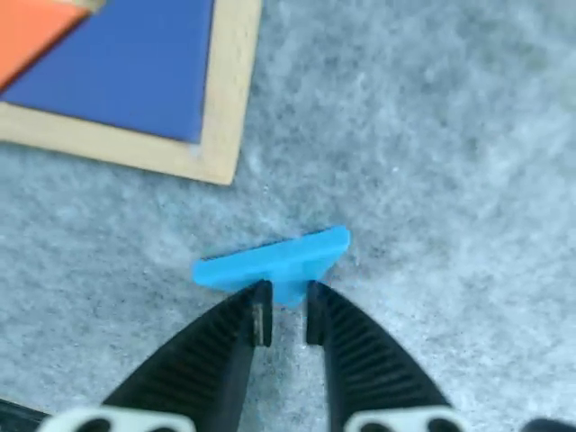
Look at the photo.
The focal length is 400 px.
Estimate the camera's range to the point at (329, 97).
10.2 cm
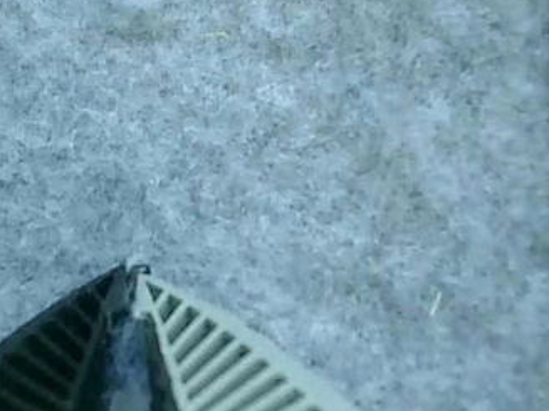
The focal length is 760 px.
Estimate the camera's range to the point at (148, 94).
13.3 cm
